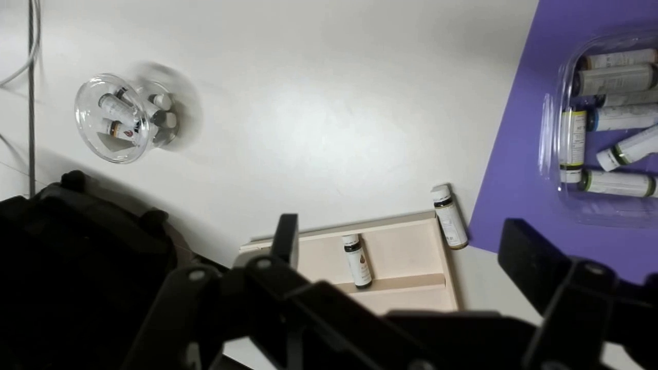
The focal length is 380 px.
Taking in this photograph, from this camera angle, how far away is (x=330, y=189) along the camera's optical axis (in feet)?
1.686

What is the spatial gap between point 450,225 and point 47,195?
0.619m

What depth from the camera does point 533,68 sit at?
1.324 ft

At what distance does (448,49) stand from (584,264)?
35.8 cm

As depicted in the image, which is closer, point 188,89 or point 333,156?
point 333,156

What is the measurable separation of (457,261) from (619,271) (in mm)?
176

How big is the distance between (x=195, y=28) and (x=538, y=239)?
0.507 metres

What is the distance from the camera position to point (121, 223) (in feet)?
1.939

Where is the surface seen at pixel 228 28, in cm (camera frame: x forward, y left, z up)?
(49.2, 13.4, 20.8)

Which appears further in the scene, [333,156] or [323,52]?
[333,156]

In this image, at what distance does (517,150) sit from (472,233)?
114 millimetres

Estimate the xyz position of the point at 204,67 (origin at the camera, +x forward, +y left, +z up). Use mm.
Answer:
(519, 174, 164)

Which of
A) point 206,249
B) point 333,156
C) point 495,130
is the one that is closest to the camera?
point 495,130

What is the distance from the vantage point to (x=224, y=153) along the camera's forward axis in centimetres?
54.9

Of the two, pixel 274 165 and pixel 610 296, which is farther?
pixel 274 165

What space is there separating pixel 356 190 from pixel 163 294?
412mm

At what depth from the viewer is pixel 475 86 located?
0.425 meters

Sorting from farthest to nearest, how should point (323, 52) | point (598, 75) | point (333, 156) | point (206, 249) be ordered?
point (206, 249)
point (333, 156)
point (323, 52)
point (598, 75)

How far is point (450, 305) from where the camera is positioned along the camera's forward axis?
1.641 ft

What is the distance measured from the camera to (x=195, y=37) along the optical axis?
510mm

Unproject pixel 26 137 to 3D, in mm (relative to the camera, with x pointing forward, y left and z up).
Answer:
(654, 526, 86)

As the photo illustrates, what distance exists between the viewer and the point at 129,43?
0.543 m

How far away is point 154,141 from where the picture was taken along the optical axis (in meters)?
0.533
